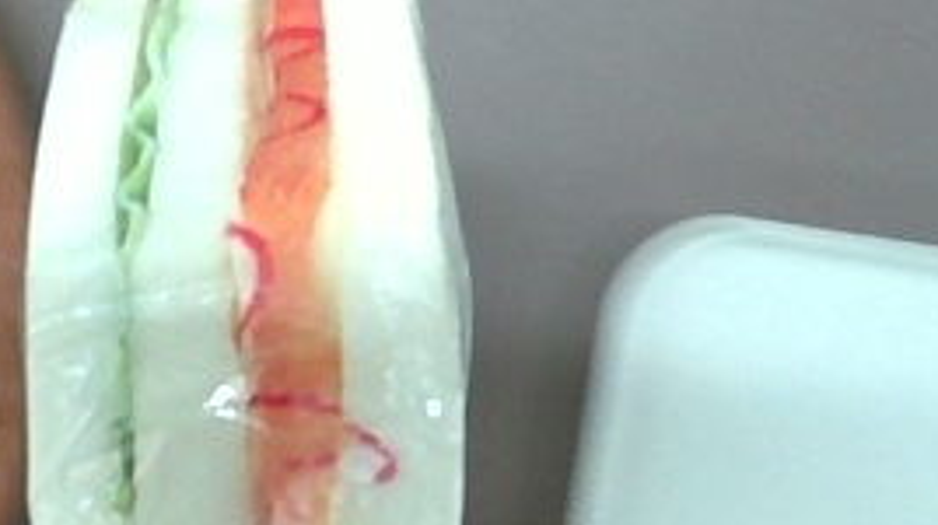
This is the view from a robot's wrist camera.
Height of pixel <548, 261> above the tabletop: 0.000 m
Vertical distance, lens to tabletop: 0.393 m
